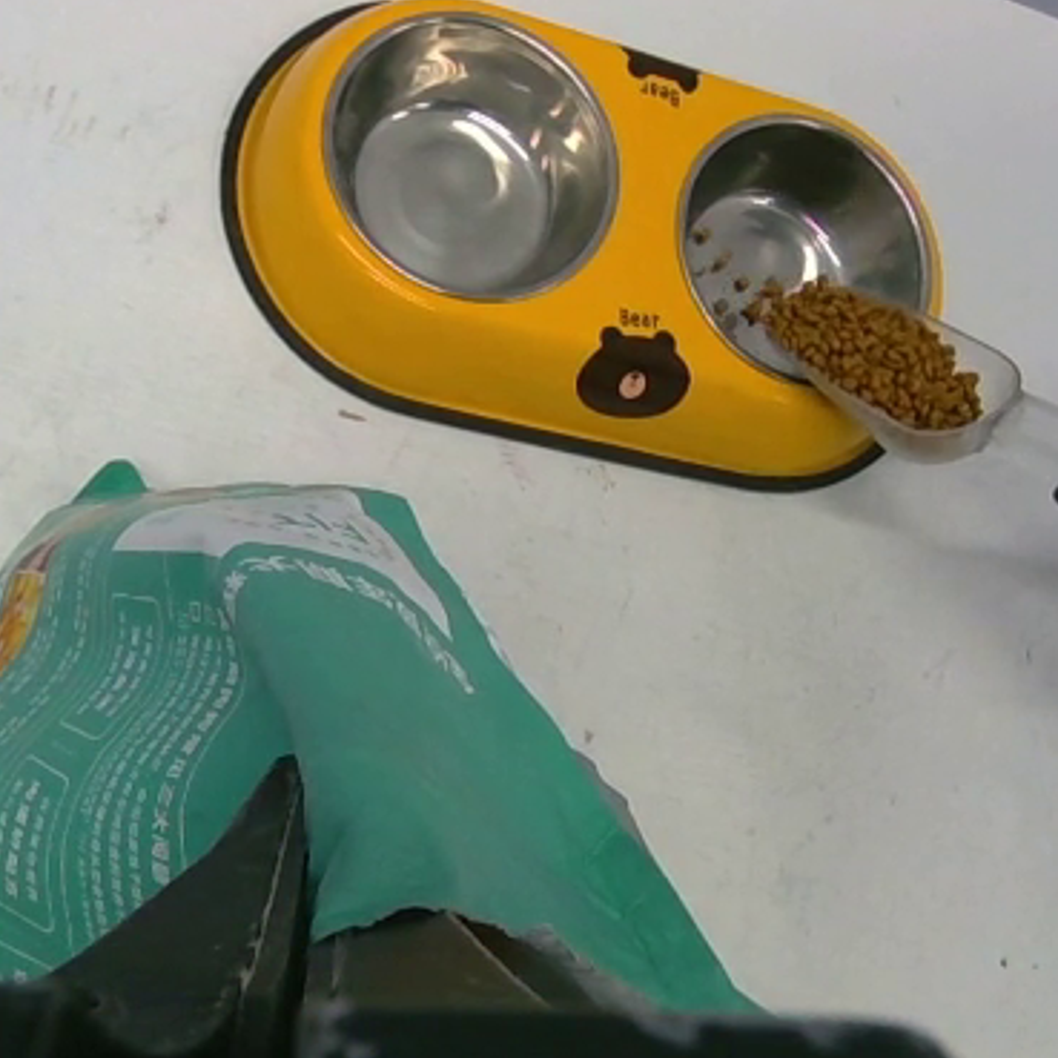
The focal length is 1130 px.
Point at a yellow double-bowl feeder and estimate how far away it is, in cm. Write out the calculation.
Position in the image: (514, 225)
Opposite edges: (517, 434), (633, 52)
Apparent span = √((633 − 517)² + (434 − 52)²) = 399 px
Real span ≈ 18.8 cm
Depth = focal length × real span ÷ apparent span = 1130 × 18.8 ÷ 399 = 53.2 cm
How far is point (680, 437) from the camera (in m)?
0.541
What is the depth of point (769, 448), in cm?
54.8
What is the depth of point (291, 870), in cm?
10.5
